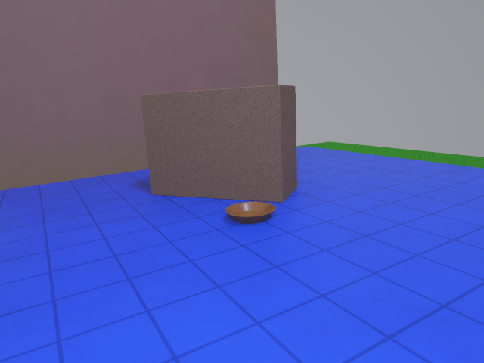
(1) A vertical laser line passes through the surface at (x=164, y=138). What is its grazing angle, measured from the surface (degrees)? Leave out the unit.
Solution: 0
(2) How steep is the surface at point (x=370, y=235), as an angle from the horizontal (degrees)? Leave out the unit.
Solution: 0
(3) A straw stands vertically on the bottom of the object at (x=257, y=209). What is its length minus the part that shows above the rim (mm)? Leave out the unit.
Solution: 8
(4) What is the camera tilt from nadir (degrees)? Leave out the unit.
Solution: 77
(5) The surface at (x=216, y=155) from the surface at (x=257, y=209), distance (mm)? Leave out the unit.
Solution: 95
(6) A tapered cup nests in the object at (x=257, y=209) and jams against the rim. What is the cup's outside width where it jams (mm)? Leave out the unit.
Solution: 50
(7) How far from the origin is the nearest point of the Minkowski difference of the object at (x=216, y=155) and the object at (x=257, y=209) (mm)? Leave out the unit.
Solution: 35
